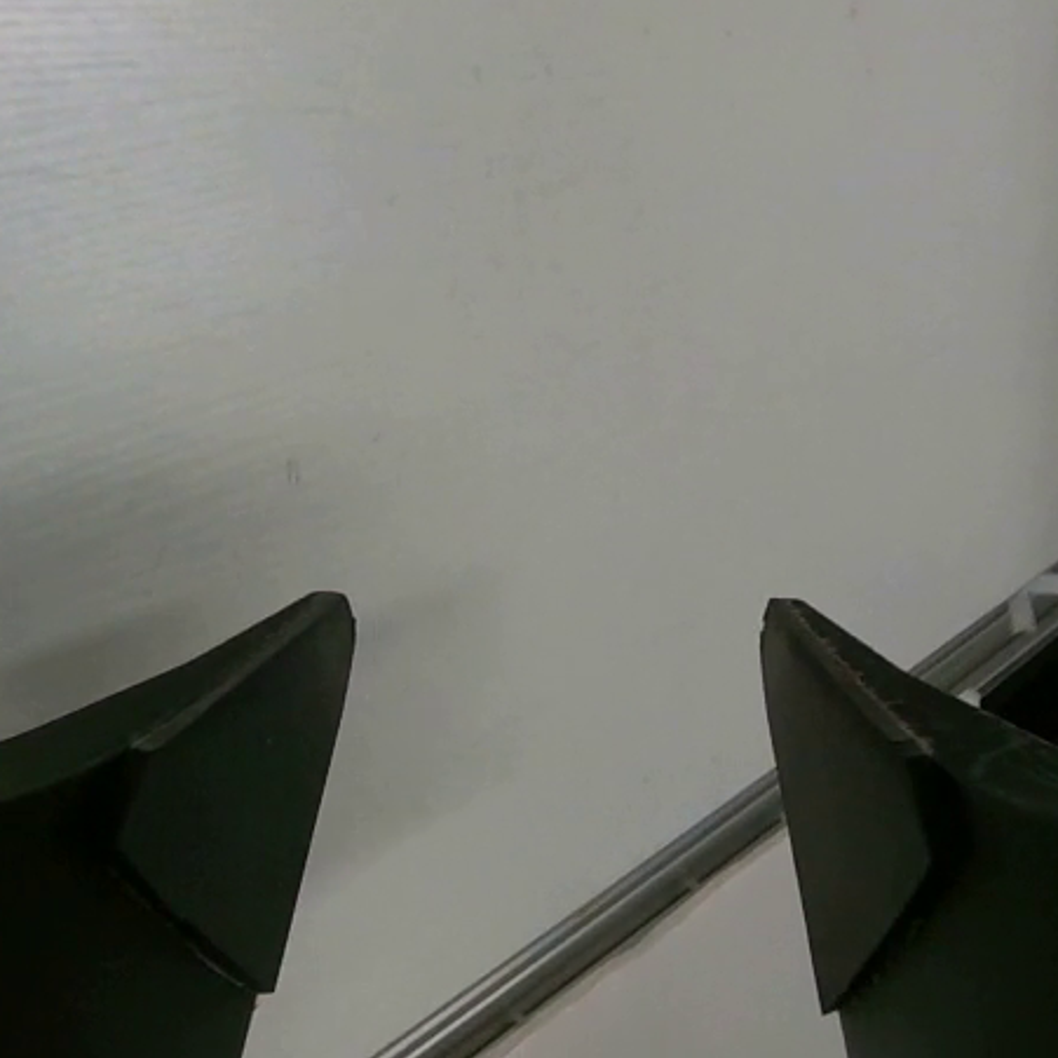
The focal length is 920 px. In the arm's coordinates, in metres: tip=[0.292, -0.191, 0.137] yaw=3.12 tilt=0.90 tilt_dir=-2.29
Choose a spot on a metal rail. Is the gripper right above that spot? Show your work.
Metal rail: at (726, 838)
Where the gripper would land: (275, 488)
Offset right in the picture ~ 0.187 m
Offset up in the picture ~ -0.184 m
Picture right, in the arm's axes = (cos(yaw), sin(yaw)) = (cos(3.12), sin(3.12)) = (-1.000, 0.022)
Picture up, in the arm's axes = (-sin(yaw), cos(yaw)) = (-0.022, -1.000)
Move = offset right * picture right + offset up * picture up = 0.187 * (-1.000, 0.022) + (-0.184) * (-0.022, -1.000) = (-0.183, 0.188) m
New position = tip + move = (0.292, -0.191) + (-0.183, 0.188) = (0.109, -0.003) m
Distance to move = sqrt((-0.183)**2 + 0.188**2) = 0.262 m
Lined up (within 0.02 m)? 0.262 >= 0.02, so no
